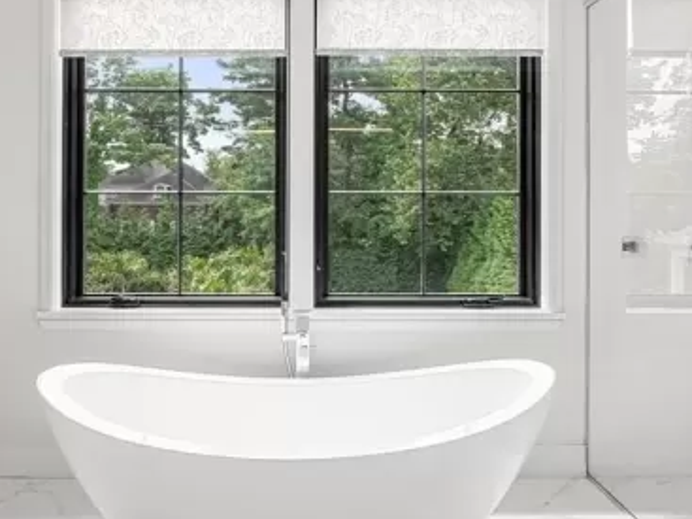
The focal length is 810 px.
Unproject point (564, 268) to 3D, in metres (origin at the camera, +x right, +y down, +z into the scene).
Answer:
(0.83, 0.03, 3.15)

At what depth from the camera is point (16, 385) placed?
3.07m

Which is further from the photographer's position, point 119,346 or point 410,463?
point 119,346

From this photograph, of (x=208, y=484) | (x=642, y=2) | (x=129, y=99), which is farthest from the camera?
(x=129, y=99)

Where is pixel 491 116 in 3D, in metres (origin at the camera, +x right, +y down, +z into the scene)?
(0.58, -0.57, 3.23)

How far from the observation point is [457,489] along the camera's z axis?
2116 mm

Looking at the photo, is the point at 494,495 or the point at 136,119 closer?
the point at 494,495

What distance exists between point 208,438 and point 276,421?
240 millimetres

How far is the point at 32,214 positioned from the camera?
303cm

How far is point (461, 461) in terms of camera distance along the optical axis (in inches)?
82.1

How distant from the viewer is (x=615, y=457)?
3.02 metres

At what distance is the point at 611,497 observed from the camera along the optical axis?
3.02 metres

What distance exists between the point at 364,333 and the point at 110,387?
0.97 metres

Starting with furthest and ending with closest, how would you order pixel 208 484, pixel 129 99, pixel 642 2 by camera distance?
pixel 129 99 → pixel 642 2 → pixel 208 484

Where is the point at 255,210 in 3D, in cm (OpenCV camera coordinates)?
(-36, -20, 321)

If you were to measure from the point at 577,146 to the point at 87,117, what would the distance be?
75.6 inches

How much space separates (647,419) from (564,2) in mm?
1546

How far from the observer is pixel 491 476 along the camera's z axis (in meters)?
2.19

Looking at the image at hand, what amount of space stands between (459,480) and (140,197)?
1.75 metres

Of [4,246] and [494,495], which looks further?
[4,246]

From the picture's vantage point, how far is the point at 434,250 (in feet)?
10.7

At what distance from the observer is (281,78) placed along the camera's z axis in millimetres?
3152

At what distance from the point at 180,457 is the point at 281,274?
132 centimetres
